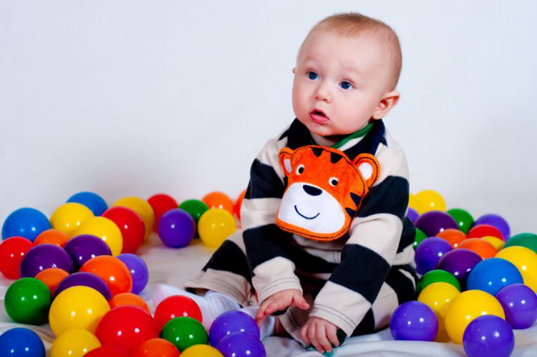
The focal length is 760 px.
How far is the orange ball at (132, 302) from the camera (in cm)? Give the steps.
Edges: (108, 302), (148, 306)
True size ≈ 10.2 cm
Apparent size = √((148 − 108)² + (306 − 302)²) = 40 px
Depth = focal length × true size ÷ apparent size = 760 × 10.2 ÷ 40 = 193.8 cm
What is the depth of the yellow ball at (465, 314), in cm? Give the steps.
Edges: (446, 332), (499, 301)
True size ≈ 15.0 cm
Apparent size = √((499 − 446)² + (332 − 301)²) = 61 px
Depth = focal length × true size ÷ apparent size = 760 × 15.0 ÷ 61 = 186.9 cm
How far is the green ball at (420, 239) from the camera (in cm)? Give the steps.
Edges: (418, 228), (416, 248)
True size ≈ 7.0 cm
Apparent size = √((418 − 416)² + (248 − 228)²) = 20 px
Depth = focal length × true size ÷ apparent size = 760 × 7.0 ÷ 20 = 266.0 cm
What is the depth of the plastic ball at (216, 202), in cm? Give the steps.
Edges: (201, 198), (234, 207)
True size ≈ 14.2 cm
Apparent size = √((234 − 201)² + (207 − 198)²) = 34 px
Depth = focal length × true size ÷ apparent size = 760 × 14.2 ÷ 34 = 317.4 cm
